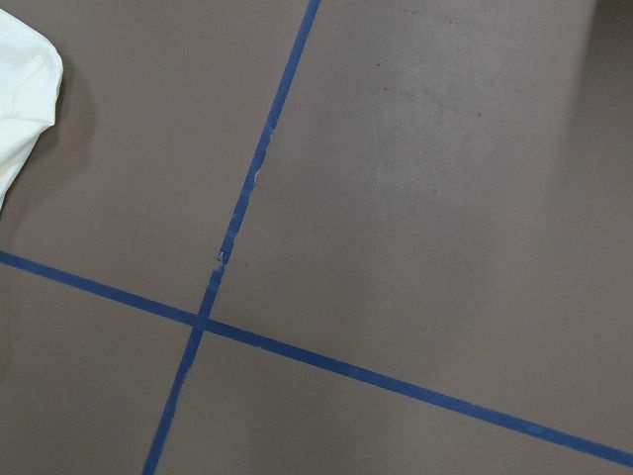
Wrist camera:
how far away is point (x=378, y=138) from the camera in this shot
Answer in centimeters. Approximately 40.1cm.
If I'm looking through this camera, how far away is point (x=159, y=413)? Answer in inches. 14.7in or so.
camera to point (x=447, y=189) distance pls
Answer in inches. About 15.4in.
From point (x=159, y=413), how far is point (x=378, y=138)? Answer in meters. Estimated: 0.295m.
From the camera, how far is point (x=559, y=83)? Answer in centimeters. Looks like 40.1cm.
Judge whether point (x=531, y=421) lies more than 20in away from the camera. No.
